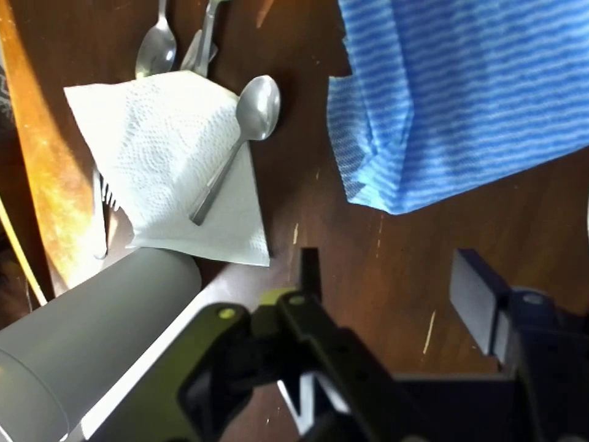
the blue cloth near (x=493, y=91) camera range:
25.0 cm
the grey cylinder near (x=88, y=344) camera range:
31.5 cm
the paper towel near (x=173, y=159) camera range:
37.5 cm
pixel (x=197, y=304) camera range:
45.6 cm
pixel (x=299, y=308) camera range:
11.9 cm
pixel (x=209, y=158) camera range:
36.3 cm
